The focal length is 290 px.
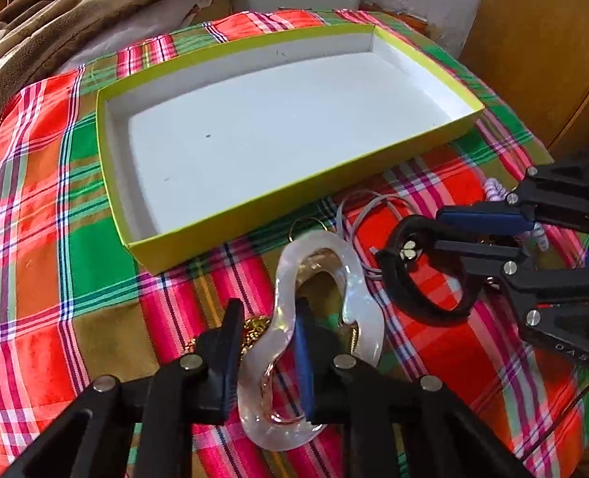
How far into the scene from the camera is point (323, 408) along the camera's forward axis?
0.067 meters

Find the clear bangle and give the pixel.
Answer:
(317, 280)

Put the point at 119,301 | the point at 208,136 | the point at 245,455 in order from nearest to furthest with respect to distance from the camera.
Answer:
the point at 245,455
the point at 119,301
the point at 208,136

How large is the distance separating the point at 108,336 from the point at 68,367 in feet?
0.107

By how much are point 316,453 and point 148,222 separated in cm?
15.0

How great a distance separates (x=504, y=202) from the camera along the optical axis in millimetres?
129

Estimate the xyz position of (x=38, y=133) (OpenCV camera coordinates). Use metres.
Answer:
(-0.231, -0.096, 0.171)

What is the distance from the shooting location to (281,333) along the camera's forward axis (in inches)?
4.20

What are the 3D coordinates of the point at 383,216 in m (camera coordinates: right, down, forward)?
(0.053, -0.013, 0.165)

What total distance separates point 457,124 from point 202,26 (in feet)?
0.972

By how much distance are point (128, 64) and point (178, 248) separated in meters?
0.237

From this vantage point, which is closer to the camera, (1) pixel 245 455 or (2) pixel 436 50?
(1) pixel 245 455

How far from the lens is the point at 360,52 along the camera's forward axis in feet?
0.842

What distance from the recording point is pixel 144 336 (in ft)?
0.400

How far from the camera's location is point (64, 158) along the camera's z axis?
0.164m

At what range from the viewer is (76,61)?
0.289 metres

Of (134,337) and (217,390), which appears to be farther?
(134,337)

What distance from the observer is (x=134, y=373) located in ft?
0.371
